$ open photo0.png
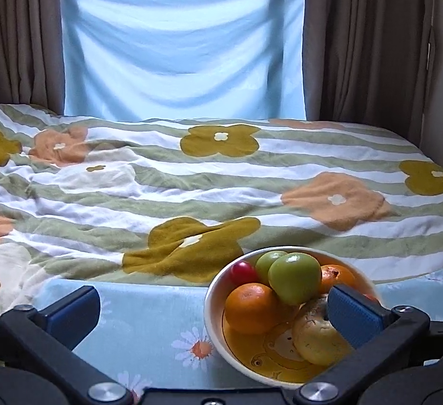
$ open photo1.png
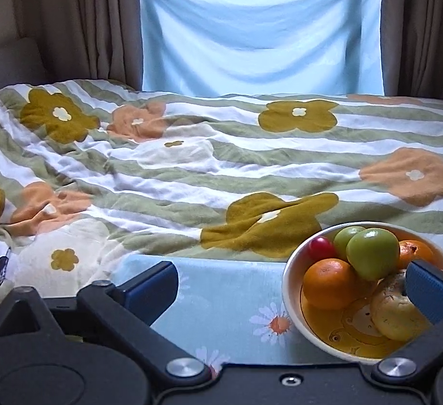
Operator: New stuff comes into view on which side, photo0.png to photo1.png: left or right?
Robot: Left
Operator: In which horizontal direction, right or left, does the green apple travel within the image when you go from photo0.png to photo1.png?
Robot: Right
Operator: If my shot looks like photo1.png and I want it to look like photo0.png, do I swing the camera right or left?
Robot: Right
